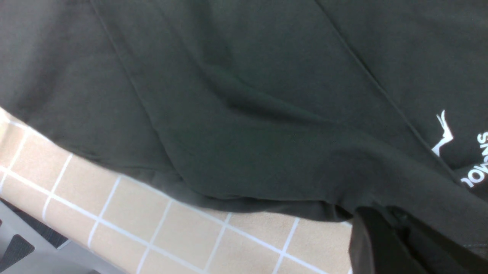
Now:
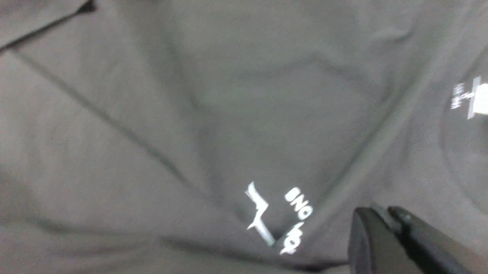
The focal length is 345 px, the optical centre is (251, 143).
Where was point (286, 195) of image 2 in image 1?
[478, 136]
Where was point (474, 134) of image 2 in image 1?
out of view
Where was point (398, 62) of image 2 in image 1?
out of view
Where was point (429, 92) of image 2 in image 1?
out of view
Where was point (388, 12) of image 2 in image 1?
out of view
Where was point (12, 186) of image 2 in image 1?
[220, 36]
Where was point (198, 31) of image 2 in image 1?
out of view
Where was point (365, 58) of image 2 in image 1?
out of view
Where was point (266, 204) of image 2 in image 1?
[451, 137]
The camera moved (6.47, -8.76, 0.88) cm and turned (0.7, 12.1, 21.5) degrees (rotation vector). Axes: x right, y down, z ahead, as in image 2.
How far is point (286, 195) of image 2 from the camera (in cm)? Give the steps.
Same point in image 1: (478, 136)
Lens distortion: small
Without the rotation = (478, 136) rotated by (-0.7, -12.1, -21.5) degrees = (371, 79)
Parallax in y = 79 - 195 = -116 px
Pixels from centre = 79 - 143 = -64 px
Depth = (focal length × move down - pixels from centre × move ahead) / parallax = (345 × (-8.76) - (-64) × 0.88) / (-116) = (-3022.2 - (-56.32)) / (-116) = -2965.88 / (-116) = 25.6 cm
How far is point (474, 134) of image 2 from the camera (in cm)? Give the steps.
Same point in image 1: out of view, so can't triangulate
Estimated depth ≈ 25.5 cm
